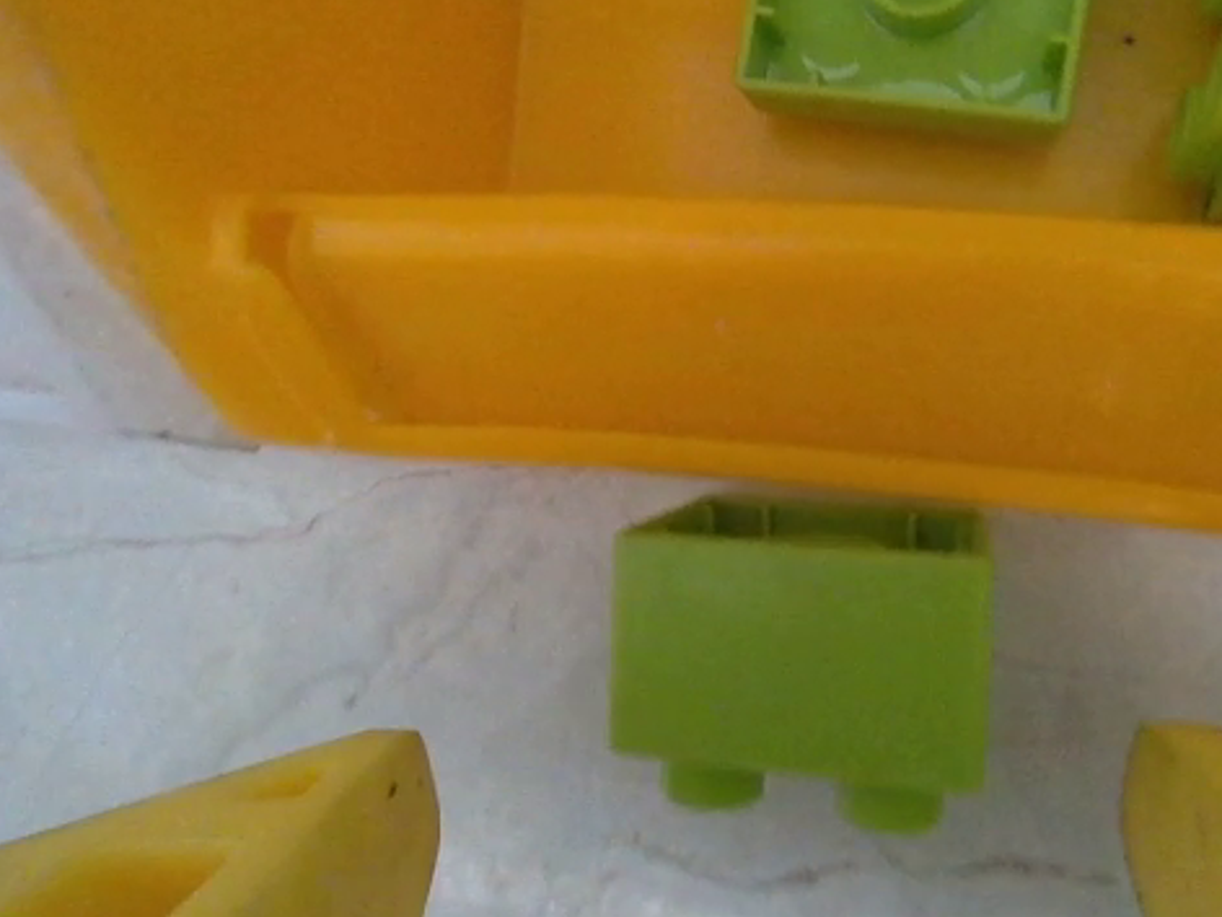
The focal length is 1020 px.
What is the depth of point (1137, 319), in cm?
6.7
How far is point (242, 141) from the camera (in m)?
0.07
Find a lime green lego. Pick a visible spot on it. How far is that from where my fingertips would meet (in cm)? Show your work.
Where the fingertips would meet: pixel (775, 781), depth ≈ 9.3 cm
Lime green lego: pixel (801, 654), depth ≈ 8.3 cm
Forward = object depth - fingertip depth = 8.3 - 9.3 = -1.0 cm
Right of the fingertips ≈ 0.2 cm
Down from the fingertips ≈ -1.4 cm
Total distance = √(forward² + right² + down²) = √((-1.0)² + 0.2² + (-1.4)²) = 1.7 cm
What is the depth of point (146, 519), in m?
0.13
